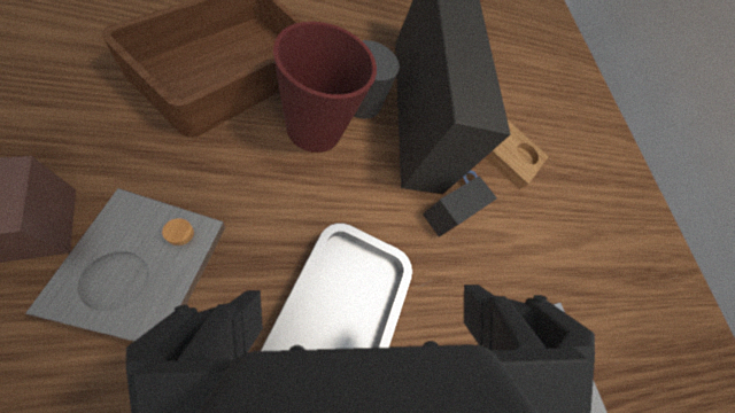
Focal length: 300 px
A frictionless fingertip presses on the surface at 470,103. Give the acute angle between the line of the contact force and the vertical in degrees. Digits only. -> 0
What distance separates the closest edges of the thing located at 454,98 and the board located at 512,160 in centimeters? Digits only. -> 4.4
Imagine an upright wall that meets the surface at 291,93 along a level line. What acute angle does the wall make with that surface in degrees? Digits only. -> 8
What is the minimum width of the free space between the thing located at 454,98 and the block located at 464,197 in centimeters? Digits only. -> 0.6
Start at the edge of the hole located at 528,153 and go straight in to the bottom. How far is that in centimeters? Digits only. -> 0.8
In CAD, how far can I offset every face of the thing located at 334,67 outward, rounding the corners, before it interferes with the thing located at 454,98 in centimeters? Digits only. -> 4.6
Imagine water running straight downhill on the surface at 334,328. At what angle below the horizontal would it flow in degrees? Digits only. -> 0
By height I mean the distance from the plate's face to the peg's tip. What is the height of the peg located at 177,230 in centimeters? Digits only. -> 0.7
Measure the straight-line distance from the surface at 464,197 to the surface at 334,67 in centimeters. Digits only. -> 14.8
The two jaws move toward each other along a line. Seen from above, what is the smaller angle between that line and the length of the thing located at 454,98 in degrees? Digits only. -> 88
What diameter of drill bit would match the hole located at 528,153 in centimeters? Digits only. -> 2.6
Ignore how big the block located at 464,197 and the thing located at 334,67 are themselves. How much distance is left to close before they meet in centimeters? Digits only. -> 9.3
